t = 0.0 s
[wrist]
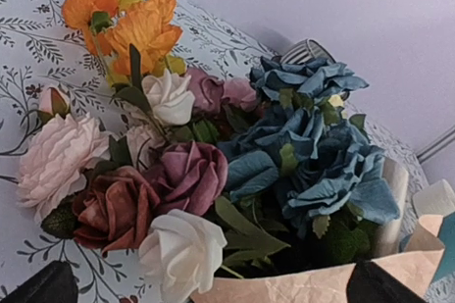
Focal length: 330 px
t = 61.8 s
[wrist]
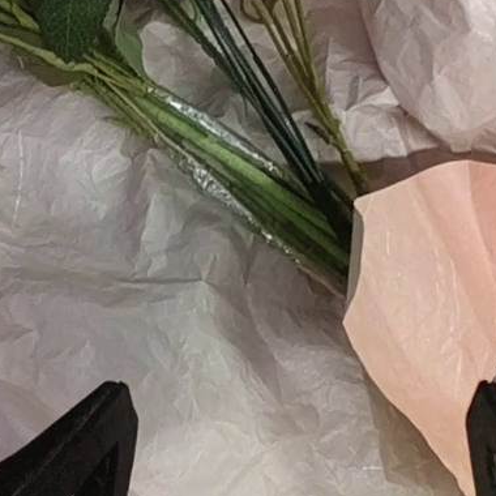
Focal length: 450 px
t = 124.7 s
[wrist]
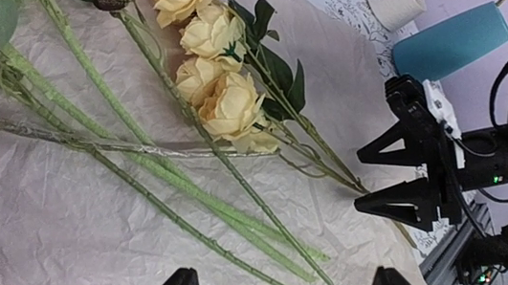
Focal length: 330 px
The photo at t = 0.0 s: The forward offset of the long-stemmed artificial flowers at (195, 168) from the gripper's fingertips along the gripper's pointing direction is 8.4 cm.
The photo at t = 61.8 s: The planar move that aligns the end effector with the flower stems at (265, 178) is 1.7 cm to the left and 0.1 cm up.
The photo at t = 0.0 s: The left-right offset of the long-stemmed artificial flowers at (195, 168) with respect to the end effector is 0.9 cm to the left.
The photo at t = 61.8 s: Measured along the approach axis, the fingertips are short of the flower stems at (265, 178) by 12.4 cm.
